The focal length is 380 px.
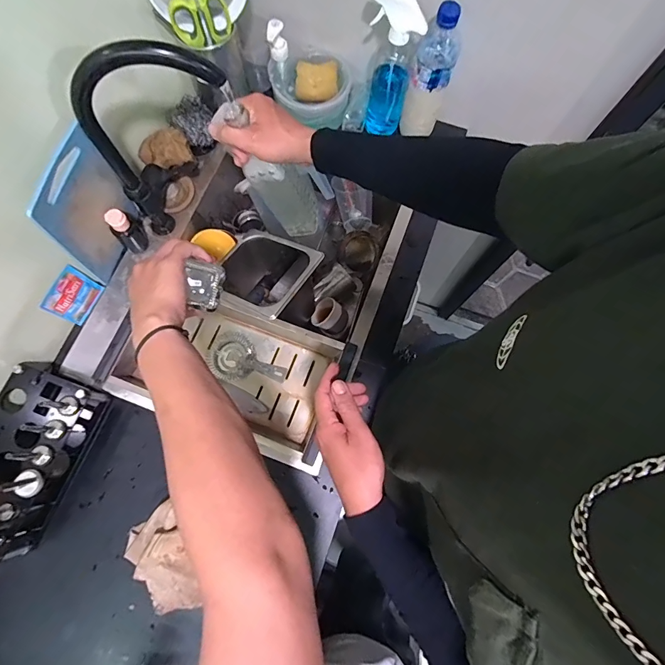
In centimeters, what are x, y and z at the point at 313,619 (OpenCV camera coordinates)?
(-1.2, 17.8, 23.4)

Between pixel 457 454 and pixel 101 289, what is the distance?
2.078ft

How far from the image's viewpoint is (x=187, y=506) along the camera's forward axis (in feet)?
0.797

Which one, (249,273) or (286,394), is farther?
(249,273)

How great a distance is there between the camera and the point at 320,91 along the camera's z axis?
0.693 meters

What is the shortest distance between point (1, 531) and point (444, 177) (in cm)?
71.4

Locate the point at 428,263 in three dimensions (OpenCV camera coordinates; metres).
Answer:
(0.391, -0.281, 1.550)

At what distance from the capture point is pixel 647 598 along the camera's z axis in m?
0.159

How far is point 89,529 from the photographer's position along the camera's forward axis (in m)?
0.568

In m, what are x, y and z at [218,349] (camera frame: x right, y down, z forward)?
(-0.205, 0.031, 0.679)

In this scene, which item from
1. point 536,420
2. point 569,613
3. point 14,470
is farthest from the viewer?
point 14,470

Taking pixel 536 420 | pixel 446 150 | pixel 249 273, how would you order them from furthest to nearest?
1. pixel 249 273
2. pixel 446 150
3. pixel 536 420

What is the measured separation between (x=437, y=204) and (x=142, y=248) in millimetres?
505

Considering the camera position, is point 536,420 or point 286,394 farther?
point 286,394

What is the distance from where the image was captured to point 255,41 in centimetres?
72.5

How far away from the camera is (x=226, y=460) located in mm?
266

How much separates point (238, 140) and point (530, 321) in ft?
1.318

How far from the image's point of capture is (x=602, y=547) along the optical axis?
0.581ft

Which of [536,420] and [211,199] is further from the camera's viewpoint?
[211,199]

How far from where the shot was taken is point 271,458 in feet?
1.912

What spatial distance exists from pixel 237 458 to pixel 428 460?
0.168m

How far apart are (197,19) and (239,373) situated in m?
0.544

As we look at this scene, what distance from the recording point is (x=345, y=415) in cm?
42.0
